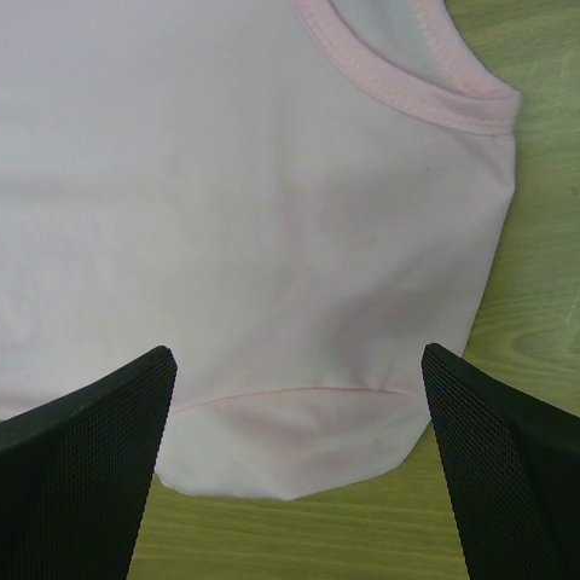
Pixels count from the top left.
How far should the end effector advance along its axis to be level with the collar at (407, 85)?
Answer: 4.3 in from the fingertips.
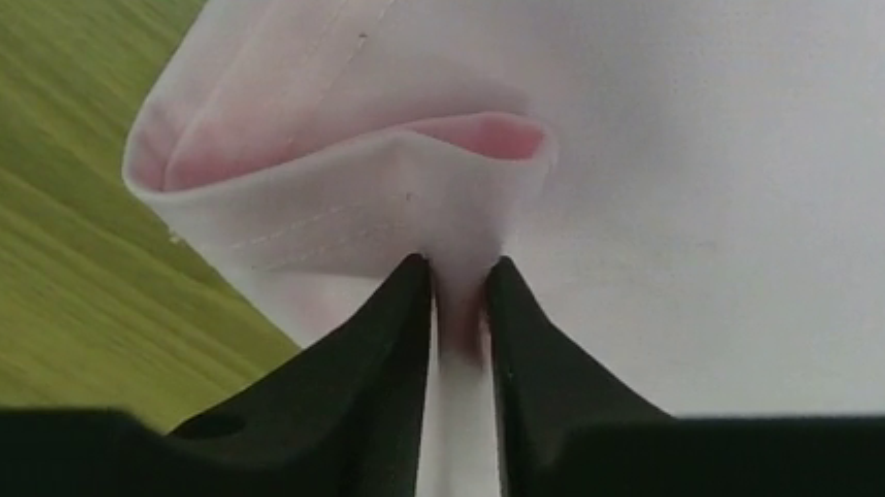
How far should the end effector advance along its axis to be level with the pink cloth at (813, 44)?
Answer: 1.0 in from the fingertips.
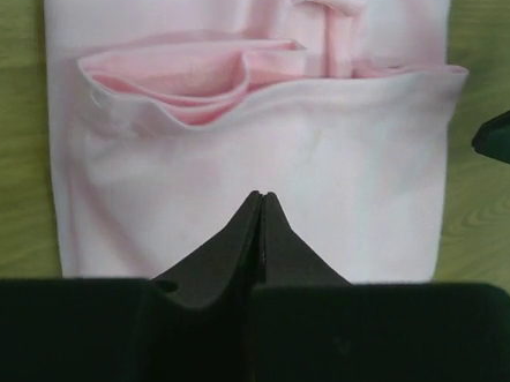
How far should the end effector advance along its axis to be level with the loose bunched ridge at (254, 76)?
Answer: 3.3 in from the fingertips.
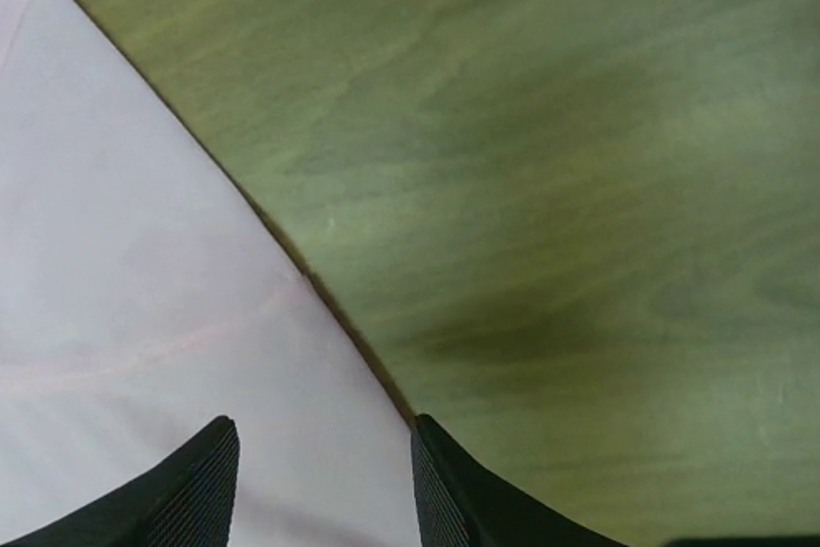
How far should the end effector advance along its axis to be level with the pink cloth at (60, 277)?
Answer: 3.0 in from the fingertips.
